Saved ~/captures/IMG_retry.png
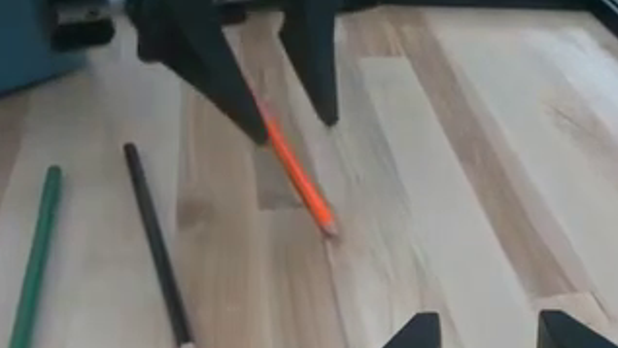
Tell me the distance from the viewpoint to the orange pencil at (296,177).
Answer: 39.0 centimeters
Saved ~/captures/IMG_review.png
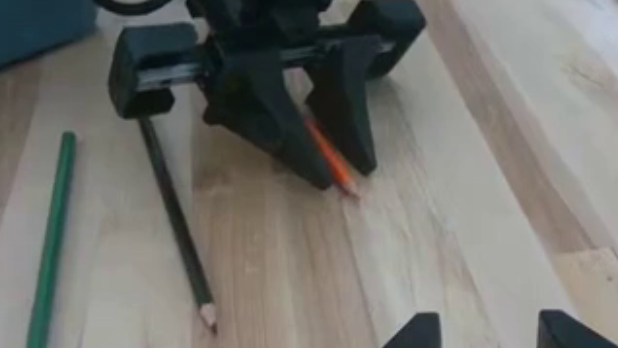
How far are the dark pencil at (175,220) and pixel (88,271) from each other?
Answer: 4.6 centimeters
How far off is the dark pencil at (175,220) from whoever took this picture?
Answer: 33.3 centimeters
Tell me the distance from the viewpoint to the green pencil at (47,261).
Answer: 31.1 centimeters
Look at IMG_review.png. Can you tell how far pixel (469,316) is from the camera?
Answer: 28.5 centimeters
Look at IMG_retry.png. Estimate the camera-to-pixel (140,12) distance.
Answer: 31.7 centimeters
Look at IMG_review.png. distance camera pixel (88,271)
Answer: 31.2 centimeters
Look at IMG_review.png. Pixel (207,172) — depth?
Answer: 36.8 centimeters
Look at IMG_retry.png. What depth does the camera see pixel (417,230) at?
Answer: 36.0 centimeters
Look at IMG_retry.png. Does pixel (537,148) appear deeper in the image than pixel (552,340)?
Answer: yes
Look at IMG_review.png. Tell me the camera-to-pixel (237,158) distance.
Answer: 37.7 centimeters
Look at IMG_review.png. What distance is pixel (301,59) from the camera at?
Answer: 36.3 centimeters
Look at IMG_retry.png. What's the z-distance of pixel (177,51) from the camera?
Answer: 32.0 centimeters
